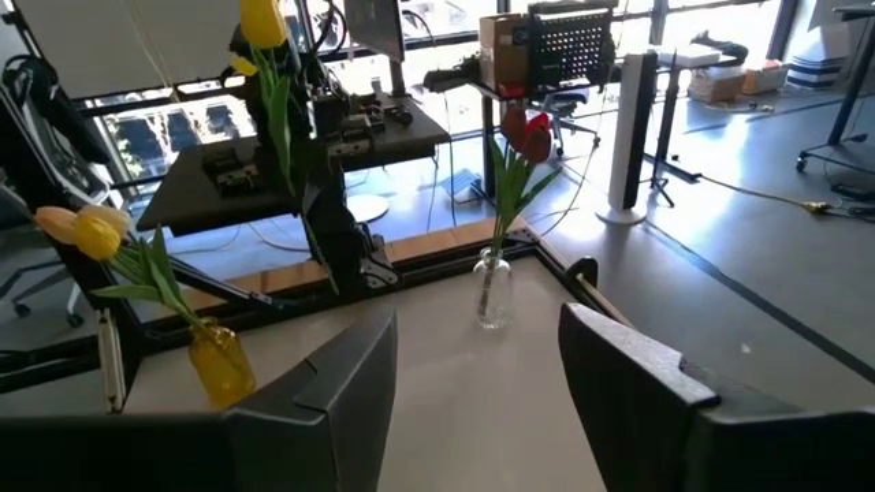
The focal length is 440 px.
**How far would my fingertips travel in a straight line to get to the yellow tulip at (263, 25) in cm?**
33.1 cm

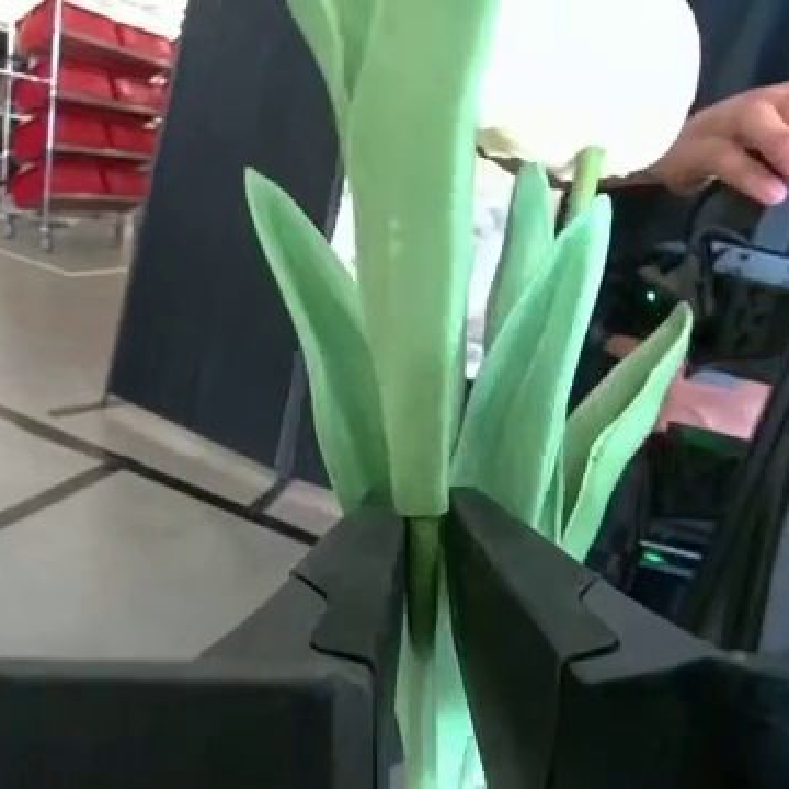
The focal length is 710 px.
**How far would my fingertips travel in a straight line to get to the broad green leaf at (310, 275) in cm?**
4.3 cm

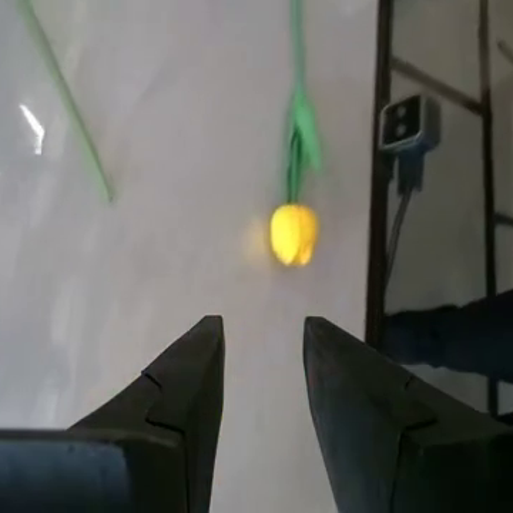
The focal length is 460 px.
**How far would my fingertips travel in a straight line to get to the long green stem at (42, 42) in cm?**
27.3 cm

